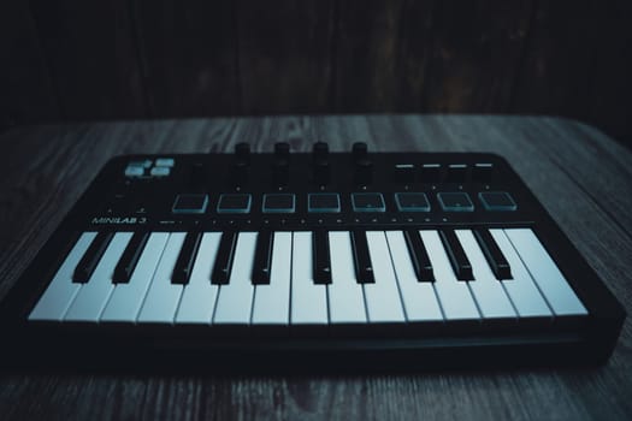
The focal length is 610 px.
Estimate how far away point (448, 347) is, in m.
0.367
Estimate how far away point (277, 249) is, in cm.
42.5
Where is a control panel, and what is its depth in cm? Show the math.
Pixel: (308, 189)
Edge pixels: (88, 193), (525, 189)
Size in pixels = sqrt((525 - 88)**2 + (193 - 189)**2) = 437 px
Real size ~ 34.4 cm
Distance from the camera = focal length * real size / size in pixels = 610 * 34.4 / 437 = 48.0 cm
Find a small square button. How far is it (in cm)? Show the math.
Pixel: (497, 201)
Edge pixels: (478, 197), (517, 206)
Size in pixels = sqrt((517 - 478)**2 + (206 - 197)**2) = 40 px
Real size ~ 3.0 cm
Distance from the camera = focal length * real size / size in pixels = 610 * 3.0 / 40 = 45.8 cm
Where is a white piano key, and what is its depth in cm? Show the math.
Pixel: (305, 285)
Edge pixels: (299, 232), (311, 324)
Size in pixels = sqrt((311 - 299)**2 + (324 - 232)**2) = 93 px
Real size ~ 5.9 cm
Distance from the camera = focal length * real size / size in pixels = 610 * 5.9 / 93 = 38.7 cm
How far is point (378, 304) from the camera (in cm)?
37.9
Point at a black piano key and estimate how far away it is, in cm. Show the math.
Pixel: (361, 258)
Edge pixels: (356, 230), (366, 283)
Size in pixels = sqrt((366 - 356)**2 + (283 - 230)**2) = 54 px
Real size ~ 3.6 cm
Distance from the camera = focal length * real size / size in pixels = 610 * 3.6 / 54 = 40.7 cm
